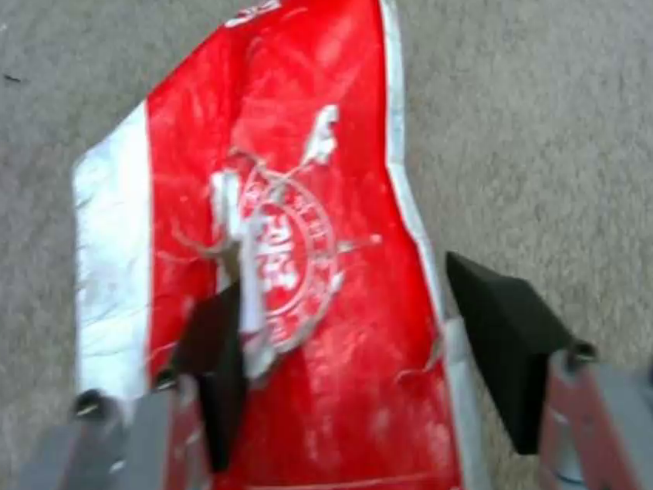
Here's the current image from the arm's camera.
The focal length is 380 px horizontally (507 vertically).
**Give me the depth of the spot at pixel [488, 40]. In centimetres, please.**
19.5 centimetres

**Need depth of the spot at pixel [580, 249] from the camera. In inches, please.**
6.5 inches

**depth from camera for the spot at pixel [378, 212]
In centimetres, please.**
11.7 centimetres

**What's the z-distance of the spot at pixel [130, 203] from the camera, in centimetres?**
12.2 centimetres

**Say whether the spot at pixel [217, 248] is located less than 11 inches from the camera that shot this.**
yes

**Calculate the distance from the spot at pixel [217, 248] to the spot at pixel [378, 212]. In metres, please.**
0.050 metres

